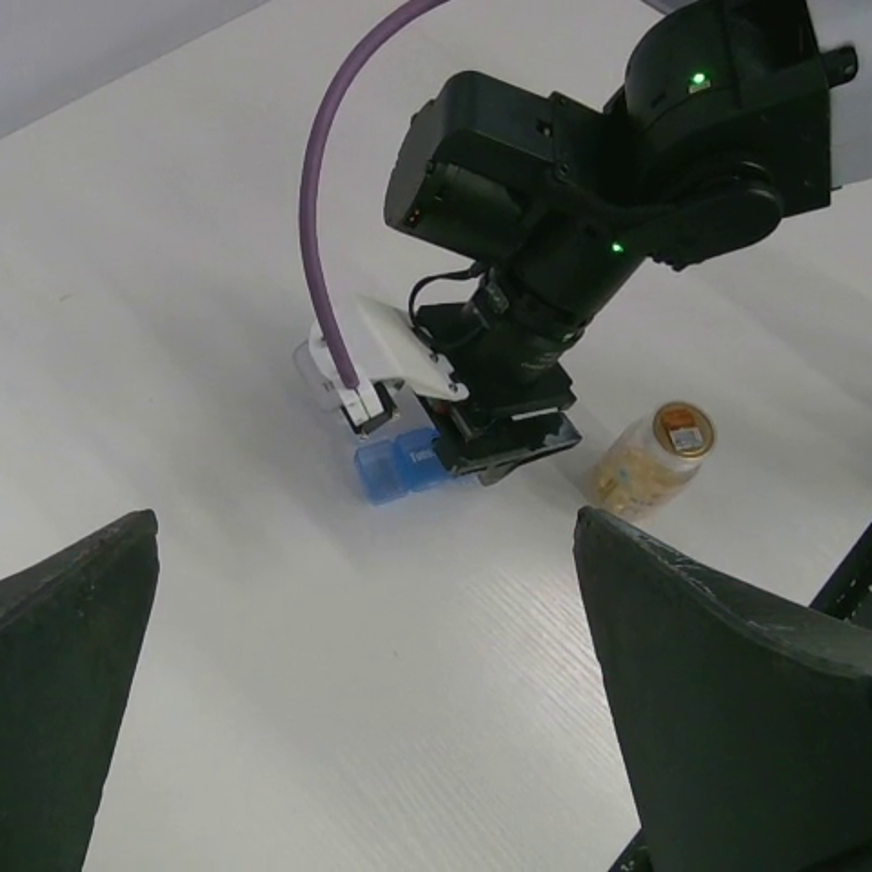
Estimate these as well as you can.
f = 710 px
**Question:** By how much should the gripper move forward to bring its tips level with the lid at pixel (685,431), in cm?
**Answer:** Still 18.3 centimeters.

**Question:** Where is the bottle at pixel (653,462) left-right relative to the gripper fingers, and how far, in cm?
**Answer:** Something like 16.7 centimeters right.

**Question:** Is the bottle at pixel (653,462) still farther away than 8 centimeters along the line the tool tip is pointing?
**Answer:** yes

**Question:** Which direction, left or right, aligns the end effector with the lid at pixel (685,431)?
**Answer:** That's right.

